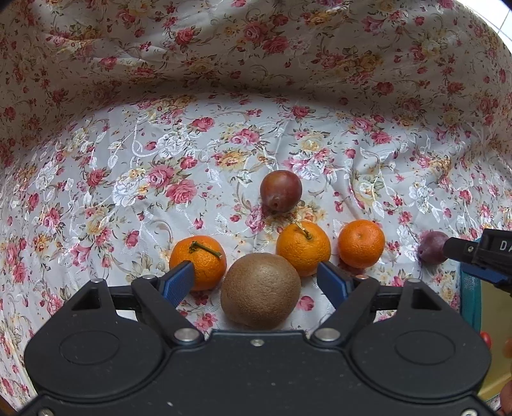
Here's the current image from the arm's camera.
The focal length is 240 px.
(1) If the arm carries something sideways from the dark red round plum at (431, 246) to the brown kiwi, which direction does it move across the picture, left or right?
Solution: left
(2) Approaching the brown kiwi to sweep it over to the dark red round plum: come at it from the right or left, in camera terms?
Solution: left
